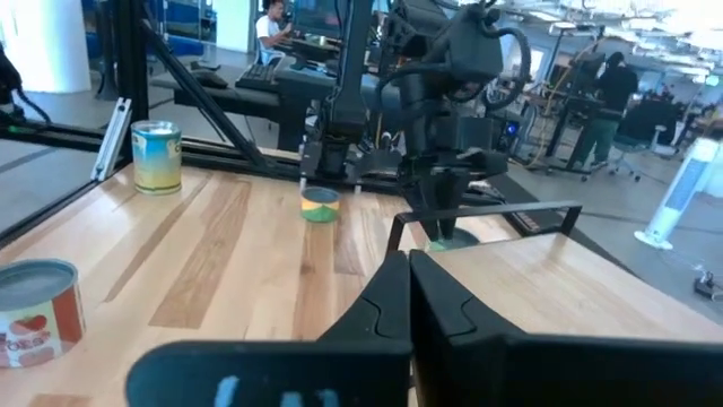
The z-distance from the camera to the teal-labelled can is 53 cm.
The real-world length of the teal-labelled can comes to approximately 11 cm.
